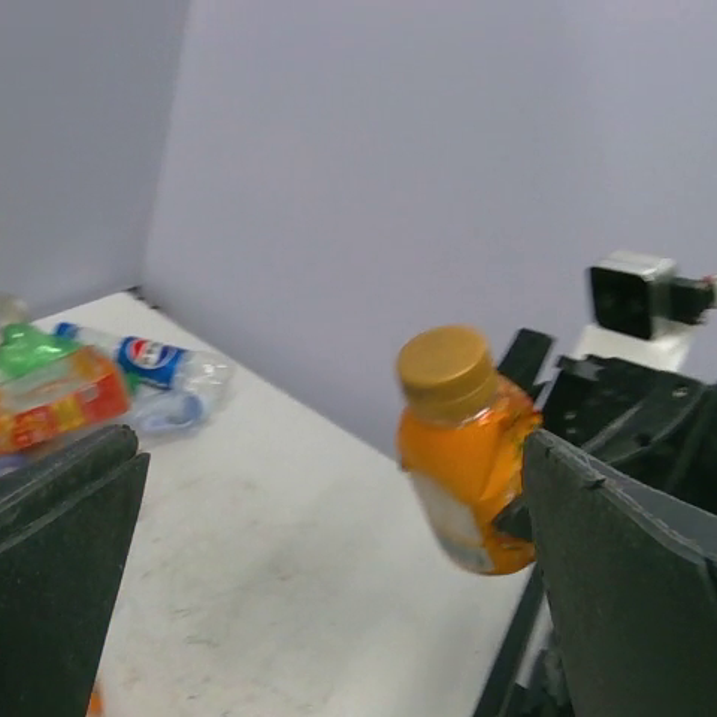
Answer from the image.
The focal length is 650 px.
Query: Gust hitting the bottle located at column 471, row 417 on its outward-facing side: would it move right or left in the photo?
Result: Left
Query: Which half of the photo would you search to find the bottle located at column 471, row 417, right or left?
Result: Right
